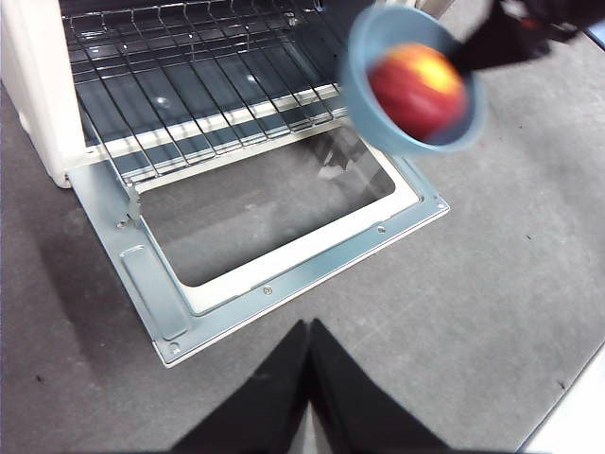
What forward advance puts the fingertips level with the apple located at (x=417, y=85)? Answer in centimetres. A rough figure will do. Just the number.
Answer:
24
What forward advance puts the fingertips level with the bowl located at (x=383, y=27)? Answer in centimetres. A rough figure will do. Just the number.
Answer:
27
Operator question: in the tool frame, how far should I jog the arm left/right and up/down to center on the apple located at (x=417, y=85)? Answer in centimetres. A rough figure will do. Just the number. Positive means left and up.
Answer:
-8, 6
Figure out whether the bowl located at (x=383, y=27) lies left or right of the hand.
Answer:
right
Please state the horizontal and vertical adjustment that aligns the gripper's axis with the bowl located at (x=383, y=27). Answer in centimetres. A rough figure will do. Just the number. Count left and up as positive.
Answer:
-6, 10
